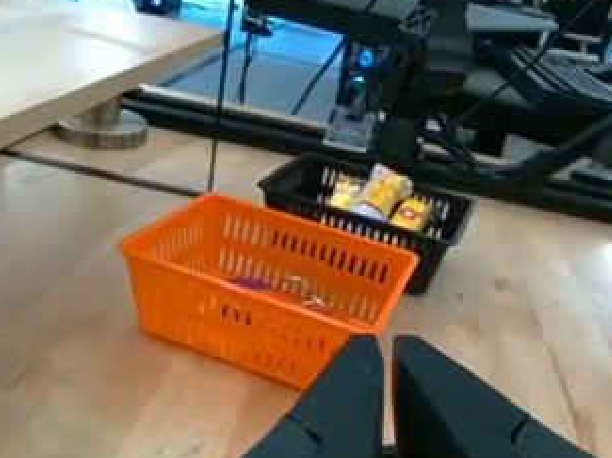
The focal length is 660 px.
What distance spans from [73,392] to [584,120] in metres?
0.782

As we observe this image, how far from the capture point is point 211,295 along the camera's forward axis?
13.97 inches

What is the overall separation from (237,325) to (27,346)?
118 mm

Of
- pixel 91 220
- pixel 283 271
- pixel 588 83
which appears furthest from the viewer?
pixel 588 83

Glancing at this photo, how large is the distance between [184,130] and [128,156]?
0.393 ft

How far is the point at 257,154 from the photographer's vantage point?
2.426 feet

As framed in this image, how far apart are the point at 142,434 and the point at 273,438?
0.271 meters

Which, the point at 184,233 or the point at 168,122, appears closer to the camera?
the point at 184,233

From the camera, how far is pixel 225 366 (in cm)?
37.6

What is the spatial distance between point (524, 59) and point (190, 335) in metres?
0.875

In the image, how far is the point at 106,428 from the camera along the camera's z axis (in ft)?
1.042

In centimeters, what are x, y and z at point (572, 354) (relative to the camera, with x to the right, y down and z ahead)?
(18.8, 8.8, 45.4)

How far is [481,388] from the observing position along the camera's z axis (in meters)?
0.082

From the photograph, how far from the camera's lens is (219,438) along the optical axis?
1.062 feet

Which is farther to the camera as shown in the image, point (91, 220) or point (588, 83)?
point (588, 83)

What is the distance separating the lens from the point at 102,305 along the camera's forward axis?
1.356 ft

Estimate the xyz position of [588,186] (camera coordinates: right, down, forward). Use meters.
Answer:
(0.344, -0.052, 0.786)

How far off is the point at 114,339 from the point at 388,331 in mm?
178

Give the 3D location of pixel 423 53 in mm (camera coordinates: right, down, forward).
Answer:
(122, -182, 680)

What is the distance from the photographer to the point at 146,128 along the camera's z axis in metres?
0.705

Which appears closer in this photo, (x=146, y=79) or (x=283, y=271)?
(x=146, y=79)

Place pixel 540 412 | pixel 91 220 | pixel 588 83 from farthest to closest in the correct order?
pixel 588 83 → pixel 91 220 → pixel 540 412

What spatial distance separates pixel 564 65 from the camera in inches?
43.52
